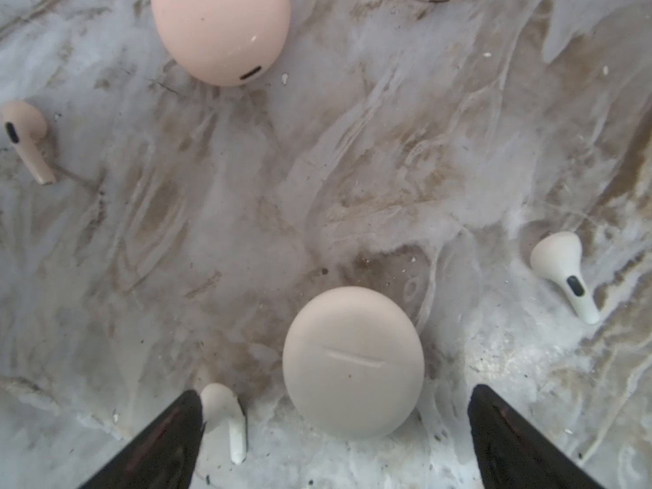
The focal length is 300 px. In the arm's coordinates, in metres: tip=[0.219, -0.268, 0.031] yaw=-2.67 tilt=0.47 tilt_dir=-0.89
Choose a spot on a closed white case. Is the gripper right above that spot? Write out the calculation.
Closed white case: pixel (354, 363)
Spot straight below the gripper: (332, 402)
Gap right in the image ≈ 0.007 m
Gap up in the image ≈ 0.013 m
Image right, in the arm's axes = (cos(yaw), sin(yaw)) = (cos(-2.67), sin(-2.67)) = (-0.891, -0.454)
Image up, in the arm's axes = (-sin(yaw), cos(yaw)) = (0.454, -0.891)
Move = gap right × image right + gap up × image up = 0.007 × (-0.891, -0.454) + 0.013 × (0.454, -0.891) = (0.000, -0.015) m
New position = tip + move = (0.219, -0.268) + (0.000, -0.015) = (0.219, -0.283) m
Length of the move = √(0.000² + (-0.015)²) = 0.015 m
Lined up (within 0.02 m)? 0.015 < 0.02, so yes
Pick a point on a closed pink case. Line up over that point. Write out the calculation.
Closed pink case: pixel (221, 21)
Spot straight below the gripper: (332, 402)
Gap right in the image ≈ -0.038 m
Gap up in the image ≈ 0.121 m
Image right, in the arm's axes = (cos(yaw), sin(yaw)) = (cos(-2.67), sin(-2.67)) = (-0.891, -0.454)
Image up, in the arm's axes = (-sin(yaw), cos(yaw)) = (0.454, -0.891)
Move = gap right × image right + gap up × image up = -0.038 × (-0.891, -0.454) + 0.121 × (0.454, -0.891) = (0.089, -0.091) m
New position = tip + move = (0.219, -0.268) + (0.089, -0.091) = (0.308, -0.359) m
Length of the move = √(0.089² + (-0.091)²) = 0.127 m
Already lined up (within 0.02 m)? 0.127 ≥ 0.02, so no
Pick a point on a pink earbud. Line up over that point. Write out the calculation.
Pink earbud: pixel (24, 135)
Spot straight below the gripper: (332, 402)
Gap right in the image ≈ -0.127 m
Gap up in the image ≈ 0.090 m
Image right, in the arm's axes = (cos(yaw), sin(yaw)) = (cos(-2.67), sin(-2.67)) = (-0.891, -0.454)
Image up, in the arm's axes = (-sin(yaw), cos(yaw)) = (0.454, -0.891)
Move = gap right × image right + gap up × image up = -0.127 × (-0.891, -0.454) + 0.090 × (0.454, -0.891) = (0.154, -0.023) m
New position = tip + move = (0.219, -0.268) + (0.154, -0.023) = (0.373, -0.291) m
Length of the move = √(0.154² + (-0.023)²) = 0.156 m
Already lined up (within 0.02 m)? 0.156 ≥ 0.02, so no
